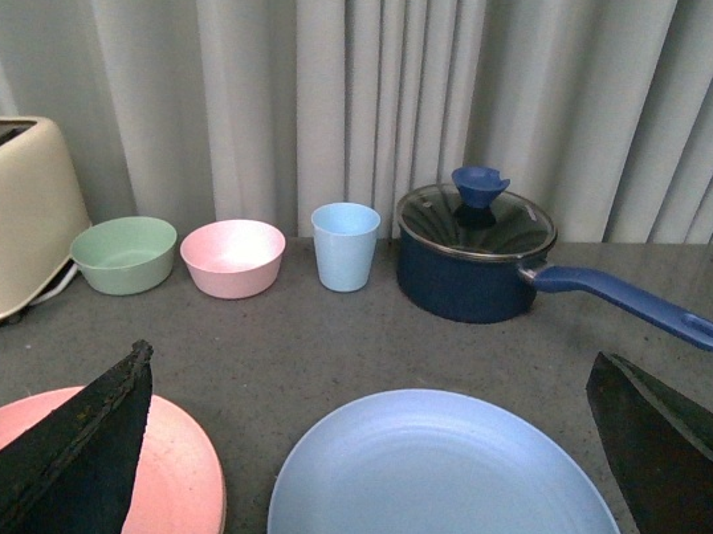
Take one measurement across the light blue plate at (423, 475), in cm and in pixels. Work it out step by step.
Physical size: about 21.4 cm
Opposite edges: (280, 475), (585, 475)
Apparent size = 585 - 280 = 305 px
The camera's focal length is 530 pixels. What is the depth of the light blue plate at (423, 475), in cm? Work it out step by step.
Distance from the camera = focal length * physical size / apparent size = 530 * 21.4 / 305 = 37.2 cm
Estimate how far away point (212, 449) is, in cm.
37.4
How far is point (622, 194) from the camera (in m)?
0.70
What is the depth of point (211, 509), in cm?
34.6
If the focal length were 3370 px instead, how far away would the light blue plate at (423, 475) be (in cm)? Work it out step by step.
Distance from the camera = focal length * physical size / apparent size = 3370 * 21.4 / 305 = 236.5 cm
